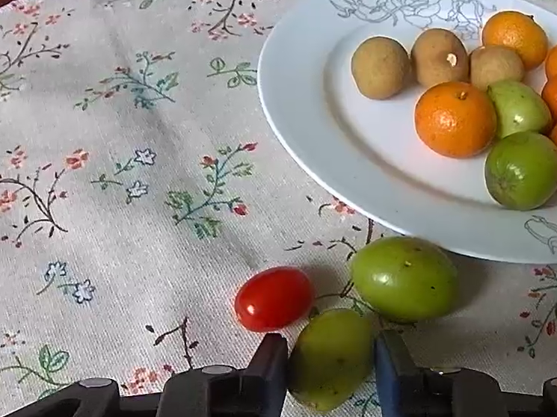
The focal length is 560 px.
Hooking the green fruit at (407, 280) and towing it rightward across the picture would take it which way, toward the centre or away from the centre?
Answer: Away from the centre
From the camera's view, does putting your hand on the right side of the green fruit at (407, 280) and pushing move the green fruit at (407, 280) toward the red cherry tomato at (274, 297)?
Answer: Yes
